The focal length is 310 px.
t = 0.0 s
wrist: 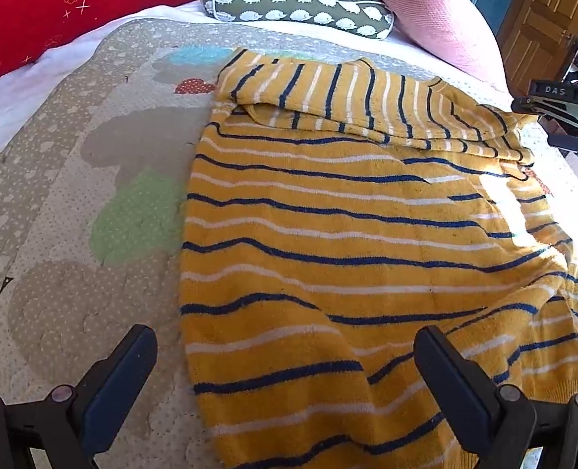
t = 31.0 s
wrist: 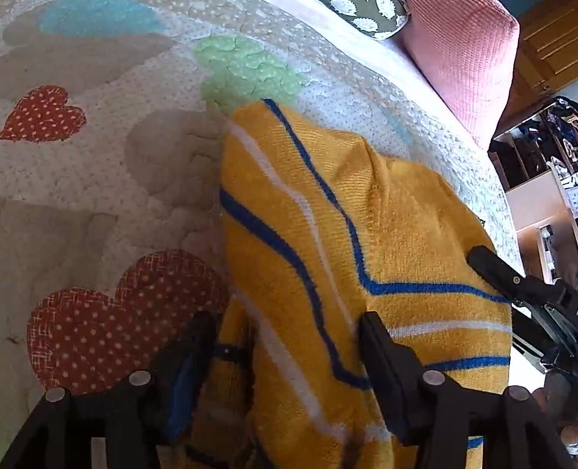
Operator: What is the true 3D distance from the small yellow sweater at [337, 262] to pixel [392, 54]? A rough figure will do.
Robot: roughly 49 cm
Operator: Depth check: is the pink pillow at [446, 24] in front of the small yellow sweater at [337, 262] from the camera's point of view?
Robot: no
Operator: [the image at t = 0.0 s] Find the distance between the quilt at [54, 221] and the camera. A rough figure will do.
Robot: roughly 17 cm
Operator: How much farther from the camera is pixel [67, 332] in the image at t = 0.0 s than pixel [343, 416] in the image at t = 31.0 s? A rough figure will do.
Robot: 4 cm
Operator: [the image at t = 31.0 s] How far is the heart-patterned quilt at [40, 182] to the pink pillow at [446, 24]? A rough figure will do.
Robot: roughly 46 cm
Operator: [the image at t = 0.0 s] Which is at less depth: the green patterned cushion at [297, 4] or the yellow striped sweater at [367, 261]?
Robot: the yellow striped sweater
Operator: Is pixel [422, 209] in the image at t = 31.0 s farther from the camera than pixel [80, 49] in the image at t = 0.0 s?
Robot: no
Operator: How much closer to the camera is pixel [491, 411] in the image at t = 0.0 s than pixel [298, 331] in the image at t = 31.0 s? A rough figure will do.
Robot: 4 cm
